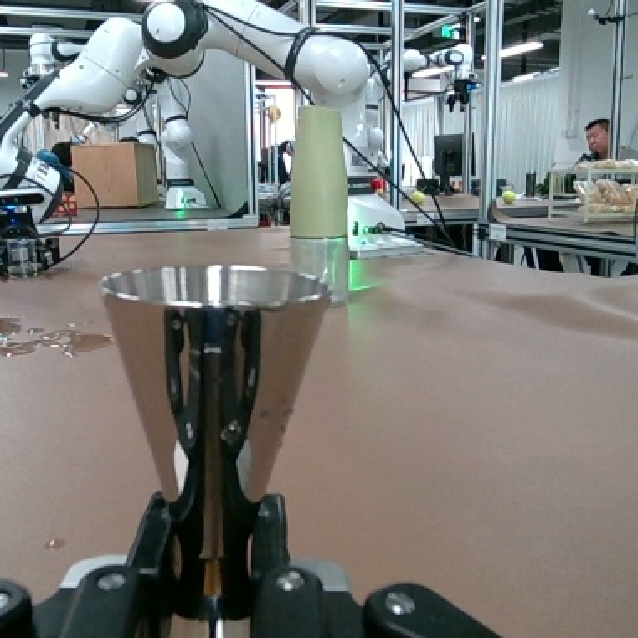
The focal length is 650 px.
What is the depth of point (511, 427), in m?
0.399
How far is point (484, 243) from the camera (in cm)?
211.8
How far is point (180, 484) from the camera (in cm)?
12.5
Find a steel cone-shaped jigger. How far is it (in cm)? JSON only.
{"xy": [215, 339], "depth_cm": 11.3}
